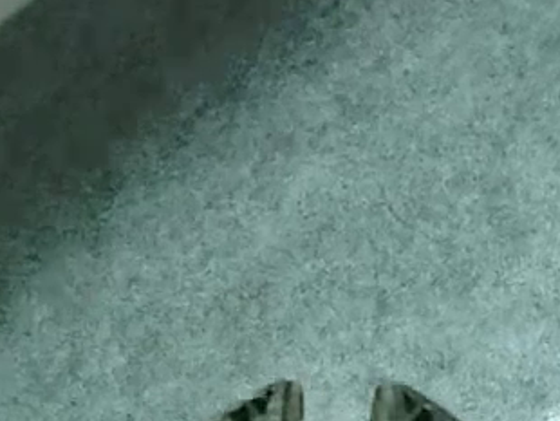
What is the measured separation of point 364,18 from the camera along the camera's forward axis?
1.080 ft

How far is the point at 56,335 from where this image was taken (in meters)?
0.314

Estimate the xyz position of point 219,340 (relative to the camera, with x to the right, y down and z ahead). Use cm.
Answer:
(-2.2, 4.7, 29.6)

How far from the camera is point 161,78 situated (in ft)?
1.125

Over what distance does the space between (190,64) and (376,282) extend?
0.403 ft

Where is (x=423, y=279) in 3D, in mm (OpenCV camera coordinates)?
(51, 24, 285)

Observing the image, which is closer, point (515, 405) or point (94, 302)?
point (515, 405)

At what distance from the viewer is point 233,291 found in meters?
0.302

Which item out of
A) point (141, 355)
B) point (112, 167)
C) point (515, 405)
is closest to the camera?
point (515, 405)

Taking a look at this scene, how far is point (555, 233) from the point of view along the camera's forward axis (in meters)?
0.278

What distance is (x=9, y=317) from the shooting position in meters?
0.322

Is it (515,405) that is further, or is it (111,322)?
(111,322)

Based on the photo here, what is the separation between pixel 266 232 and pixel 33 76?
12.8 cm

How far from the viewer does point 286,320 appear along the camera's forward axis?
29.2 centimetres

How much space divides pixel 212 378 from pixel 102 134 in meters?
0.113

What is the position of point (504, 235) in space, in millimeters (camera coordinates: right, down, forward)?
(80, 9, 283)

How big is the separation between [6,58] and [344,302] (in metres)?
0.186

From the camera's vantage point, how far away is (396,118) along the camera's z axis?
31.0 centimetres

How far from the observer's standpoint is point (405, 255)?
0.290 m

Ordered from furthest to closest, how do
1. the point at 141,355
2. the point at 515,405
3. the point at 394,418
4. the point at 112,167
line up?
the point at 112,167, the point at 141,355, the point at 515,405, the point at 394,418

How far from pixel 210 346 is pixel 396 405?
18.4 cm

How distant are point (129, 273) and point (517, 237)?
5.73 inches

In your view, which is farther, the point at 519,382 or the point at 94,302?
the point at 94,302
